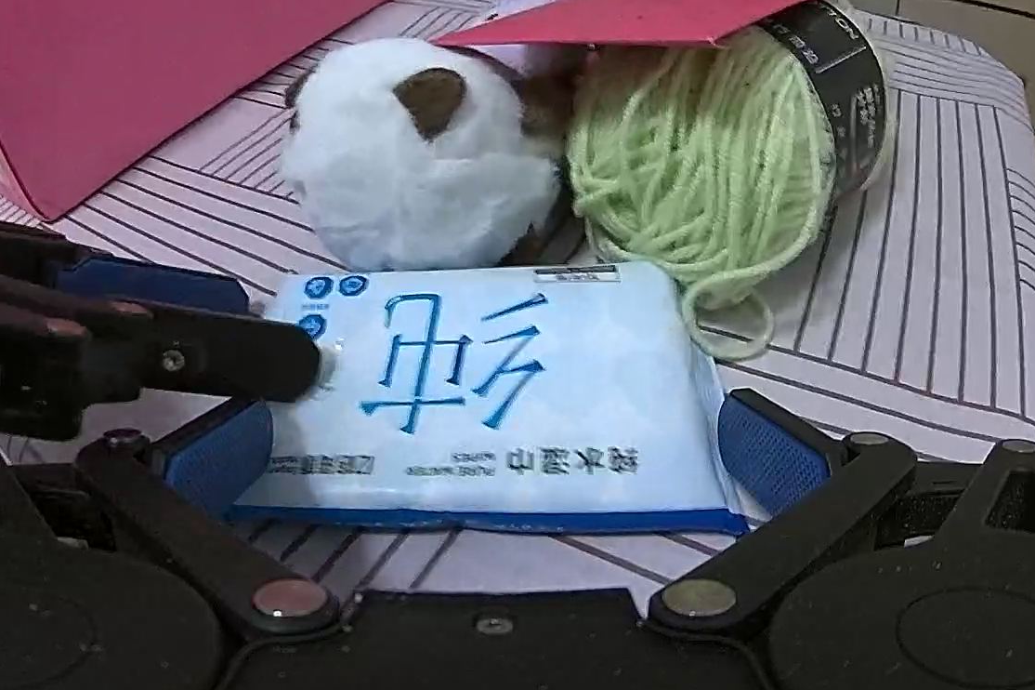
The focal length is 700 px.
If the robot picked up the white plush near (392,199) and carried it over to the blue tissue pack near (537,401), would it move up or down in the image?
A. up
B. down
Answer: B
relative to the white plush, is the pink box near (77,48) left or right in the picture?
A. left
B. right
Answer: A
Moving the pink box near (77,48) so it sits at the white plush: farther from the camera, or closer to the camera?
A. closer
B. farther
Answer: A
